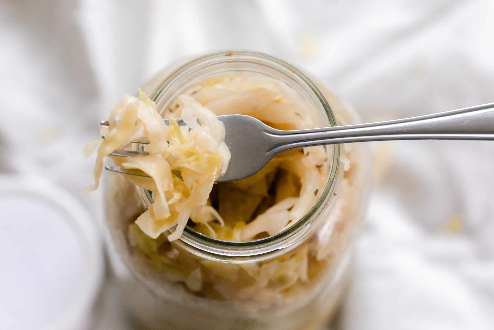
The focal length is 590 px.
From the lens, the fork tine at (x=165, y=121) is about 22 cm away.
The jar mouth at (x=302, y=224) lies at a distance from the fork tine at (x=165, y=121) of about 6 cm.
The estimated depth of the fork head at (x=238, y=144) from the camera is 23 cm.
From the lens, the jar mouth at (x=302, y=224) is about 22 cm away.
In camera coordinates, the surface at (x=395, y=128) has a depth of 22 cm.
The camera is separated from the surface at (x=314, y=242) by 25 cm.
